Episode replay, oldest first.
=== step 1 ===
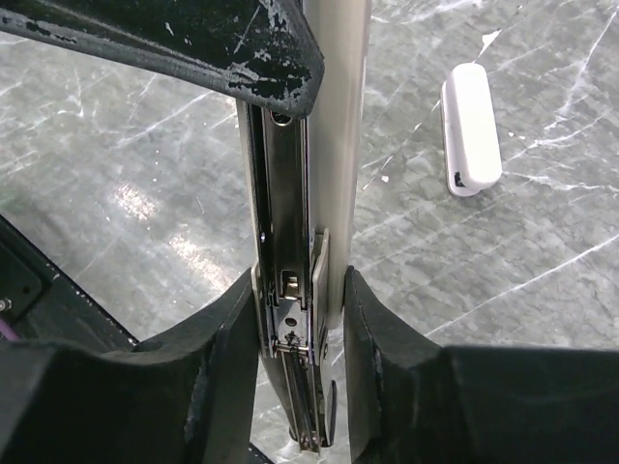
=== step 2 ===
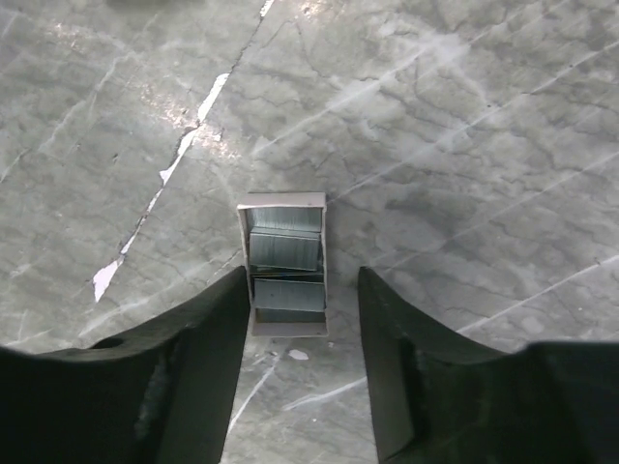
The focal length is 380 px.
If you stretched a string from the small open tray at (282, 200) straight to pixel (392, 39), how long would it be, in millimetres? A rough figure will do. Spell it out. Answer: Sixty-two millimetres
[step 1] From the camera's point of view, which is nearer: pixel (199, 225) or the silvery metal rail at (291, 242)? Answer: The silvery metal rail at (291, 242)
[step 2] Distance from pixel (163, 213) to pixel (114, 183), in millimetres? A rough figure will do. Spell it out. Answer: Twenty-one millimetres
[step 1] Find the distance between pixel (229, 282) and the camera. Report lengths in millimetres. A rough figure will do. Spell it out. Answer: Three hundred forty millimetres
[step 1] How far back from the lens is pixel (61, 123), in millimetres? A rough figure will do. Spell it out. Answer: Three hundred fifty millimetres
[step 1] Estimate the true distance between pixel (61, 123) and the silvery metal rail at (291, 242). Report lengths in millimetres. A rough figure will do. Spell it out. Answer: Three hundred forty-five millimetres
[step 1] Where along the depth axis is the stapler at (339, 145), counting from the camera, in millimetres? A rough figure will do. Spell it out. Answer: One hundred thirteen millimetres
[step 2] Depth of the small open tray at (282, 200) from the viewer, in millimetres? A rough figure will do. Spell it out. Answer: One hundred twenty-nine millimetres
